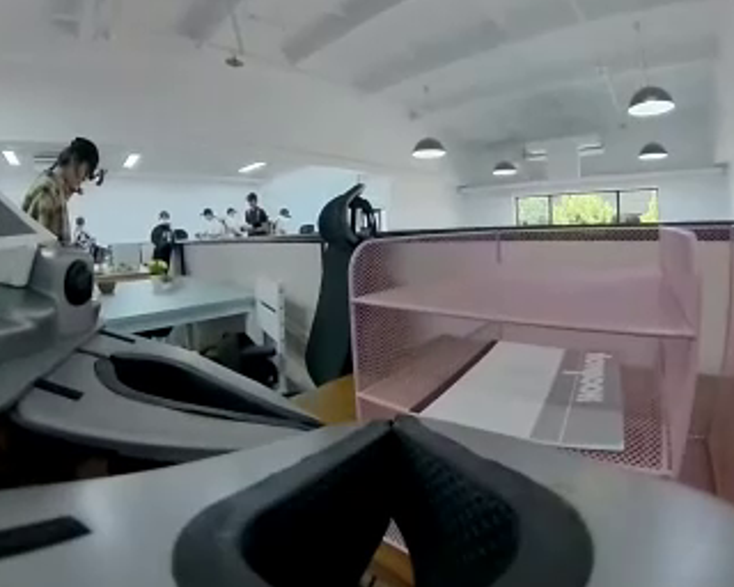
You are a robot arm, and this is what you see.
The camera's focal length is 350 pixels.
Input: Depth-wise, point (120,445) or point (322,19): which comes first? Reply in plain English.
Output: Looking at point (120,445) and point (322,19), what sits nearer the lens is point (120,445).
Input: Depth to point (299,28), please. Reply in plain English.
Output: The camera depth at point (299,28) is 3.49 m.
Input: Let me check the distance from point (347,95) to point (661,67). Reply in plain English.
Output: The straight-line distance between point (347,95) and point (661,67) is 4.60 m.
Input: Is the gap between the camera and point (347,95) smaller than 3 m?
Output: No
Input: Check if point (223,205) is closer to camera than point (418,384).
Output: No
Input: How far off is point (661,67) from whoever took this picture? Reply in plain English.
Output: From the lens, point (661,67) is about 2.98 m away.
